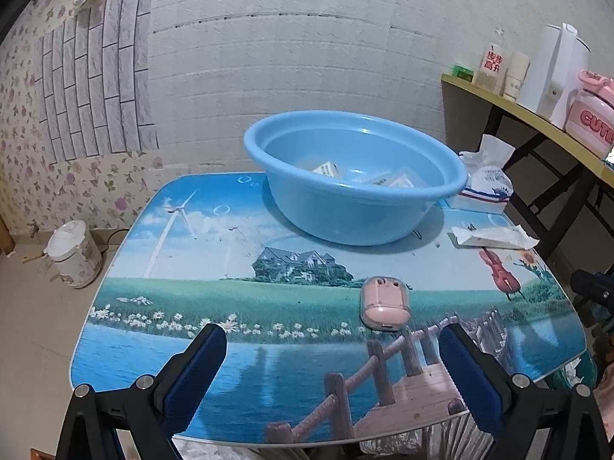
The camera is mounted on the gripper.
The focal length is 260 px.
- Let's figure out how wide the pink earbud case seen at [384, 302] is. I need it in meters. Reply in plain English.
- The estimated width of the pink earbud case seen at [384, 302] is 0.040 m.
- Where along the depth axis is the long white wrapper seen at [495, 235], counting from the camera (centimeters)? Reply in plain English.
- From the viewpoint of this photo, the long white wrapper seen at [495, 235] is 31.5 cm away.
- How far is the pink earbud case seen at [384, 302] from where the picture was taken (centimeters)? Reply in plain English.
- From the viewpoint of this photo, the pink earbud case seen at [384, 302] is 19.5 cm away.
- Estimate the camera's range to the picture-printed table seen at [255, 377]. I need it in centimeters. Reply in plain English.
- The picture-printed table seen at [255, 377] appears at a camera distance of 16.5 cm.
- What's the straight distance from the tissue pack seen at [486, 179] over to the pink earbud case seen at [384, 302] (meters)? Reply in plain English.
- Measured point to point, the tissue pack seen at [486, 179] and the pink earbud case seen at [384, 302] are 0.323 m apart.
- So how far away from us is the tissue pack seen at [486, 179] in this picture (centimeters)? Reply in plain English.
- The estimated depth of the tissue pack seen at [486, 179] from the camera is 37.3 cm.
